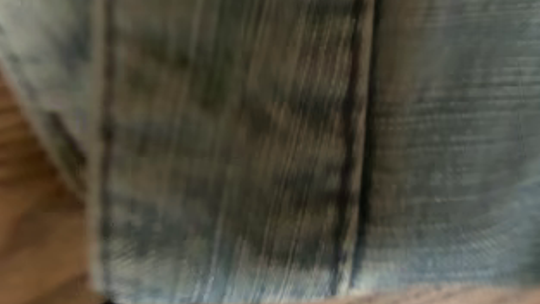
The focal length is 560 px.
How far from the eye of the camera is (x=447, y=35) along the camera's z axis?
90 mm

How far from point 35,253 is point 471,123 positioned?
9.3cm

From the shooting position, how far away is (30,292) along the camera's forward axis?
132 millimetres

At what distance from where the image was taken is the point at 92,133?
0.103 meters

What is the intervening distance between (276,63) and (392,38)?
2.0 cm

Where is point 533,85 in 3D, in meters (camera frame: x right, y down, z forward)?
(0.046, -0.012, 0.092)

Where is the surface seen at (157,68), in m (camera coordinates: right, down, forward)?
(-0.018, -0.014, 0.096)

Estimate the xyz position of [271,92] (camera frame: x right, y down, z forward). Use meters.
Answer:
(0.001, -0.010, 0.095)

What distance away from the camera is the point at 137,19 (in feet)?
0.307

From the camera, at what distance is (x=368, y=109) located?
0.313ft

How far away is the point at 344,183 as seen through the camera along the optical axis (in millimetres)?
101

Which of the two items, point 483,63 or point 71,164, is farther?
point 71,164

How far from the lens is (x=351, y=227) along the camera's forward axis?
0.104 metres

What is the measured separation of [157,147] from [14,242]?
45 mm

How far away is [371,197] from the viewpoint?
10.2 cm

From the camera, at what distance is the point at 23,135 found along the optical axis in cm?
11.2

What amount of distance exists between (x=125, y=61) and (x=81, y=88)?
0.035ft

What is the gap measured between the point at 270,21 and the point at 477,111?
0.127 feet
